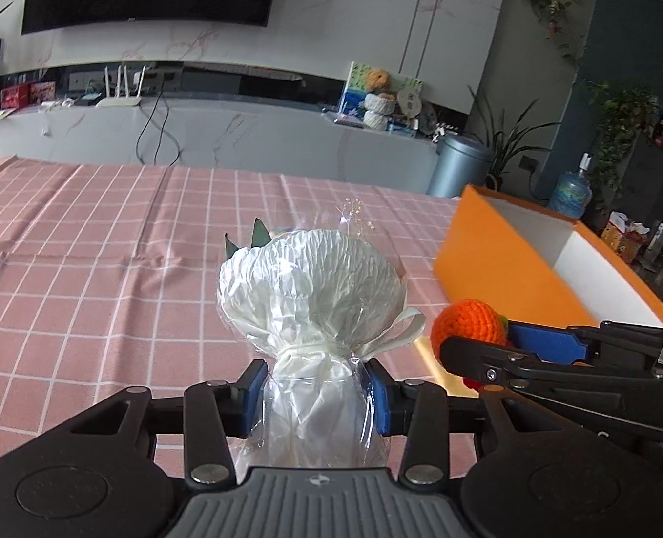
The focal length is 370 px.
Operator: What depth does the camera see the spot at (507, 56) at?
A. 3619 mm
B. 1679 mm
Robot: B. 1679 mm
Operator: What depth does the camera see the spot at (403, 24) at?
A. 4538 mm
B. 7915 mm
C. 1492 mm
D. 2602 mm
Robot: C. 1492 mm
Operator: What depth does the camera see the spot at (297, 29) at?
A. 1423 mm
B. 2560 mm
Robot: A. 1423 mm
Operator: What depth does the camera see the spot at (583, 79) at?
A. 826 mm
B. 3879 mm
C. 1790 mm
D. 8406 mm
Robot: C. 1790 mm
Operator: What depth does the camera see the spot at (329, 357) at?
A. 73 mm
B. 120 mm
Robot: B. 120 mm
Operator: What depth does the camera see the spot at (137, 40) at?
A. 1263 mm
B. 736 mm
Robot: A. 1263 mm
